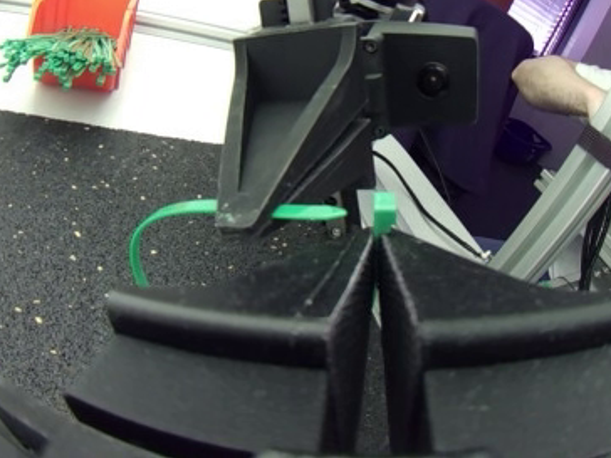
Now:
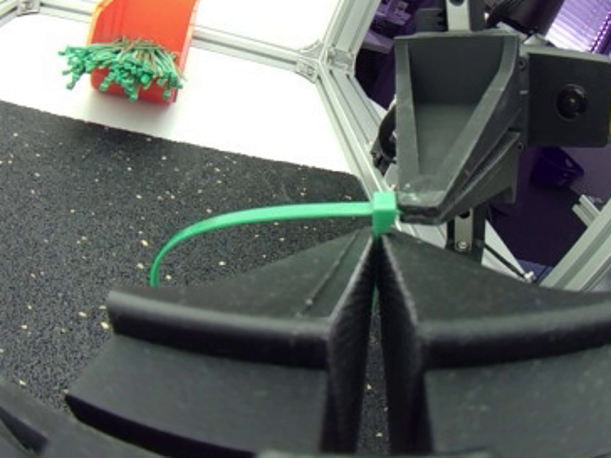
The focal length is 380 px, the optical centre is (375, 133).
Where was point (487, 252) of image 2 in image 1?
[442, 233]
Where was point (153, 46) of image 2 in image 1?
[98, 34]
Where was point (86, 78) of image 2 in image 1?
[25, 70]
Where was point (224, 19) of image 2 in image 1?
[169, 5]
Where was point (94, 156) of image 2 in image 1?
[33, 149]
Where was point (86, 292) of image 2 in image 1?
[21, 287]
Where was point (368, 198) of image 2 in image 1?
hidden
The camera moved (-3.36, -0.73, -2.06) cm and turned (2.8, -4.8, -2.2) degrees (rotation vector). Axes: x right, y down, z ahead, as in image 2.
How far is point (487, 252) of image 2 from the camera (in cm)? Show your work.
Same point in image 1: (442, 233)
Lens distortion: too large to triangulate
Depth ≈ 49.8 cm
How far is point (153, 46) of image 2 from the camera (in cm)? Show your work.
Same point in image 1: (98, 34)
Lens distortion: too large to triangulate
Depth ≈ 55.6 cm
